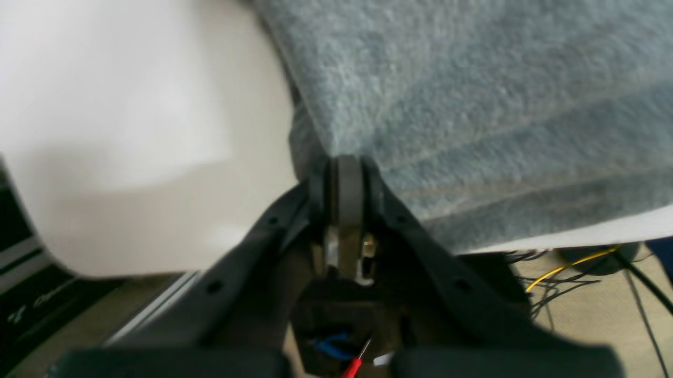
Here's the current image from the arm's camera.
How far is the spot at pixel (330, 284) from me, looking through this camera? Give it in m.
0.609 m.

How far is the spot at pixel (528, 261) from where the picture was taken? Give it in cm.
The camera is 91.1 cm from the spot at pixel (528, 261).

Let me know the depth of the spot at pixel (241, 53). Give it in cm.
Around 17.6 cm.

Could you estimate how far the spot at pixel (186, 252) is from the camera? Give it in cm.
Roughly 23.5 cm from the viewpoint.

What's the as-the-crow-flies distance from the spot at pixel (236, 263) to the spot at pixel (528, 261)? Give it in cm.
My estimate is 106.8 cm.

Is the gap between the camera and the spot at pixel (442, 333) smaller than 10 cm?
yes

